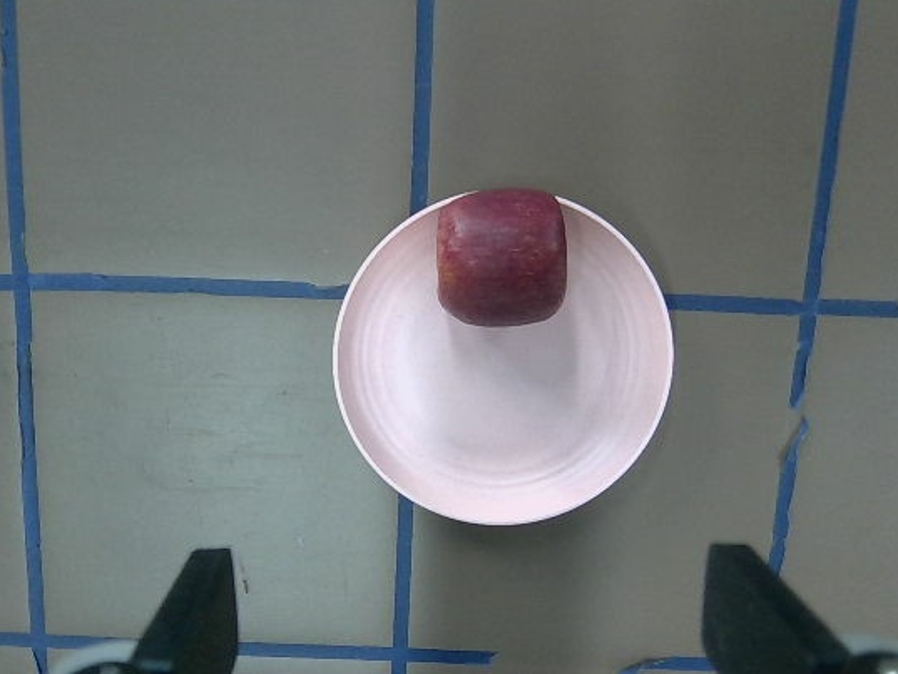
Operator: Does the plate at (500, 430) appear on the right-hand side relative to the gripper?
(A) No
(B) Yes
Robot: (B)
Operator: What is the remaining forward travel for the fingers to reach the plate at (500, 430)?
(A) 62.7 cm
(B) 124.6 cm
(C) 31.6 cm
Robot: (C)
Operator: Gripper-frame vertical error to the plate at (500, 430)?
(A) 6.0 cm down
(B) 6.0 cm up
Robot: (A)
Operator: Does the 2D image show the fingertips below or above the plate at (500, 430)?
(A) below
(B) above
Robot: (A)
